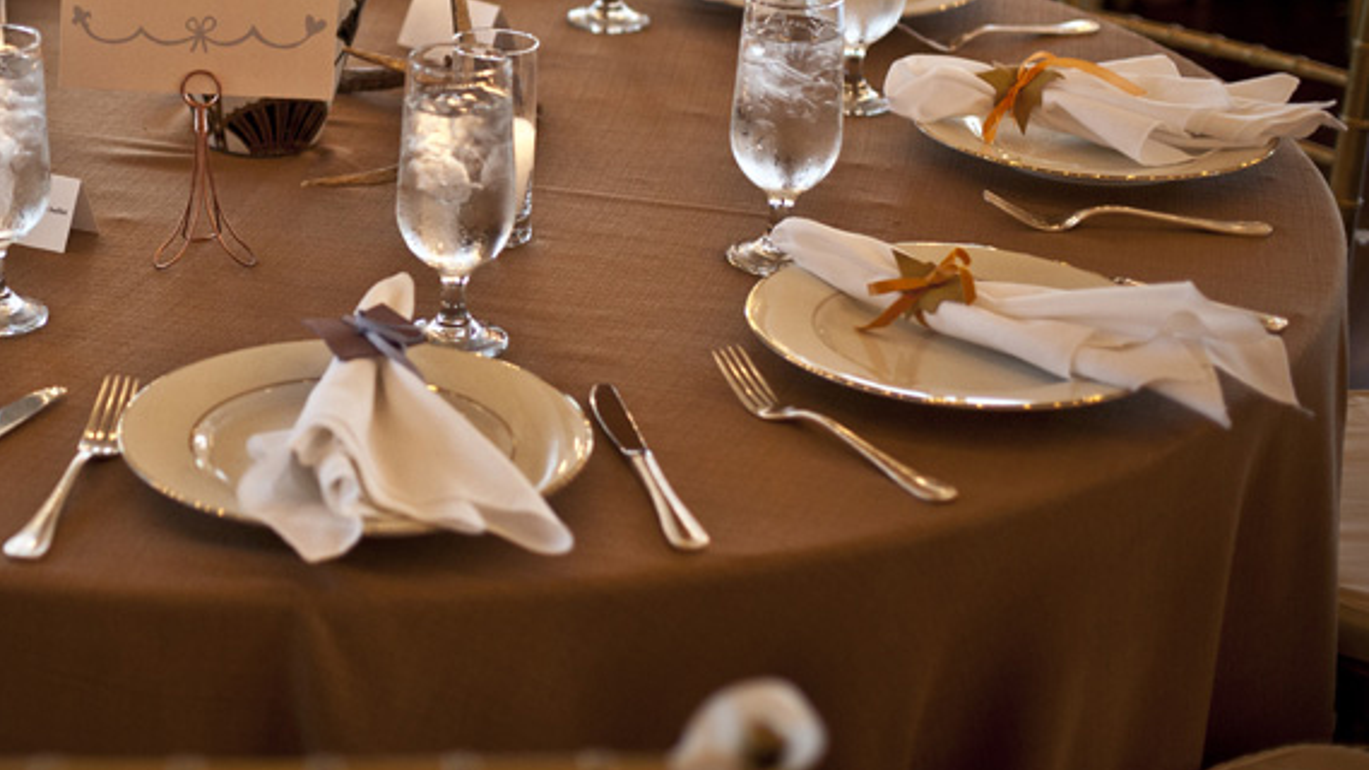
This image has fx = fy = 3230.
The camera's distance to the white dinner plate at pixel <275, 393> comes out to 6.2 ft.
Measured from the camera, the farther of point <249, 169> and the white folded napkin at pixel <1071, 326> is point <249, 169>.
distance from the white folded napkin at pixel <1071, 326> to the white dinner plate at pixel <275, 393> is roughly 1.5 ft
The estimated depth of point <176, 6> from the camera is 6.9 ft.
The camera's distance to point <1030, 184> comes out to 7.2 ft.
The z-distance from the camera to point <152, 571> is 5.6 ft.
